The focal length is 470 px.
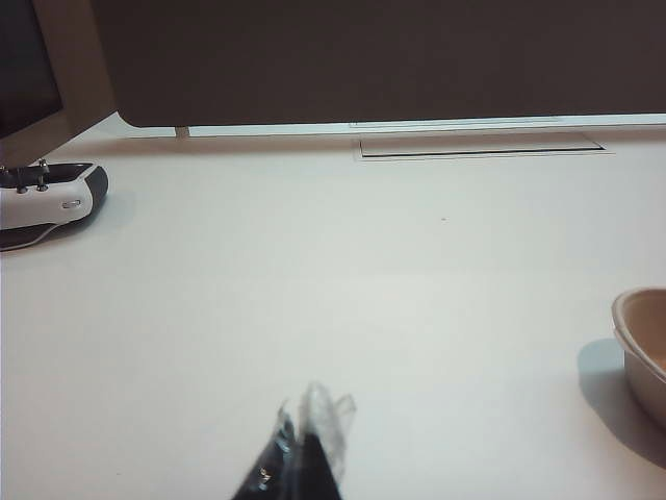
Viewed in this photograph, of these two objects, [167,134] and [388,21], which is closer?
[388,21]

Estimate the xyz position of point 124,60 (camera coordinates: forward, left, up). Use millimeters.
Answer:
(773, 354, 310)

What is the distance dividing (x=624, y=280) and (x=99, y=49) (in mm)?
826

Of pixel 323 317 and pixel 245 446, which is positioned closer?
pixel 245 446

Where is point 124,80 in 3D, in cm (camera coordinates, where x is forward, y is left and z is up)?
(79.2, 36.2, 28.4)

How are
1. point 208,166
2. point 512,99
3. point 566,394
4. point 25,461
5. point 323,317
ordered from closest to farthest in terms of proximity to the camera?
point 25,461, point 566,394, point 323,317, point 208,166, point 512,99

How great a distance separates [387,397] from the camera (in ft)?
1.01

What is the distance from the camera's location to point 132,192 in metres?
0.63

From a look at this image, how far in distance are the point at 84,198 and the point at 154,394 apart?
0.965 ft

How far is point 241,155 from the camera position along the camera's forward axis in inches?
29.67

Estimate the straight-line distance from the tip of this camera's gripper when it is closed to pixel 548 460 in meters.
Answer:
0.22

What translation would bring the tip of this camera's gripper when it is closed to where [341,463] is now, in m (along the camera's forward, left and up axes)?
(0.171, -0.009, -0.081)

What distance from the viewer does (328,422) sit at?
0.953ft

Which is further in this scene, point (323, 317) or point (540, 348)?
point (323, 317)

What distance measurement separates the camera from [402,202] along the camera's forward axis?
580mm

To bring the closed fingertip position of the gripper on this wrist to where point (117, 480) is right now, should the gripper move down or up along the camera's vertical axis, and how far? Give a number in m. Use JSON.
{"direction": "down", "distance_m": 0.088}

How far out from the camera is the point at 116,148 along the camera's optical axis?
0.81m

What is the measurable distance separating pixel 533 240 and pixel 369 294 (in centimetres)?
19.6

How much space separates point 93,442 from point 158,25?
0.67m

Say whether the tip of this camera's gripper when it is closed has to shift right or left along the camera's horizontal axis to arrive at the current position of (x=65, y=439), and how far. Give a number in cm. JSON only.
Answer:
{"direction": "left", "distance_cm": 15.8}

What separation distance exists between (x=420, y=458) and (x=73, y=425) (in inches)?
8.39

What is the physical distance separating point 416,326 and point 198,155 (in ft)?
1.74

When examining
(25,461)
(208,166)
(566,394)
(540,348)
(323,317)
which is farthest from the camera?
(208,166)

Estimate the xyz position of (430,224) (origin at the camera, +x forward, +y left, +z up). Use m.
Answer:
(0.526, -0.099, 0.030)

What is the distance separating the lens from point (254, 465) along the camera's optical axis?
10.45 inches

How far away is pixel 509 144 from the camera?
766mm

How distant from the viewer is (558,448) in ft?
0.89
